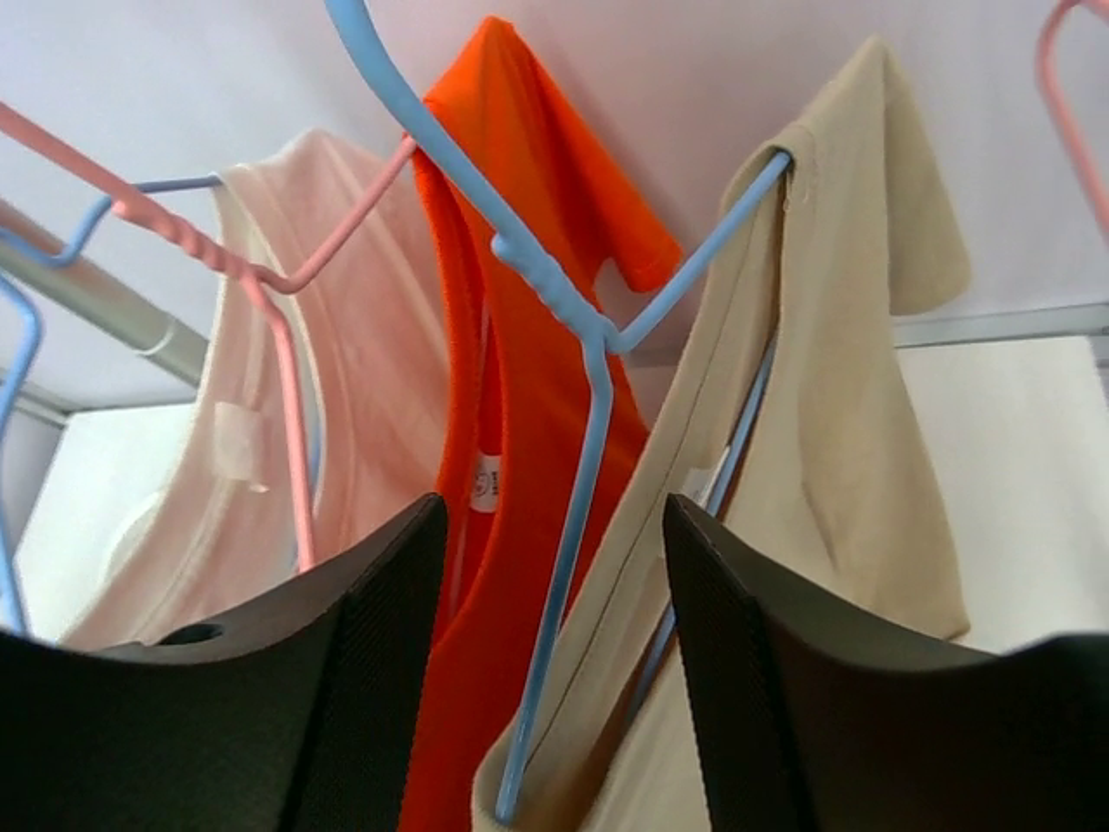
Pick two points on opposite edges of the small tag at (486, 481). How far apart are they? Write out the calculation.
Real size ≈ 2.2 cm
Endpoints: (483, 512), (490, 456)
Apparent size = √((490 − 483)² + (512 − 456)²) = 56 px
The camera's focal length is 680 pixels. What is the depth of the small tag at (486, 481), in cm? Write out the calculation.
Distance from the camera = focal length × real size / apparent size = 680 × 2.2 / 56 = 26.7 cm
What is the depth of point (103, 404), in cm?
83.4
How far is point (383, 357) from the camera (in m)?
0.334
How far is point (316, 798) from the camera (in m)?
0.076
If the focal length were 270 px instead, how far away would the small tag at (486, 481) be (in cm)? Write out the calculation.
Distance from the camera = focal length × real size / apparent size = 270 × 2.2 / 56 = 10.6 cm
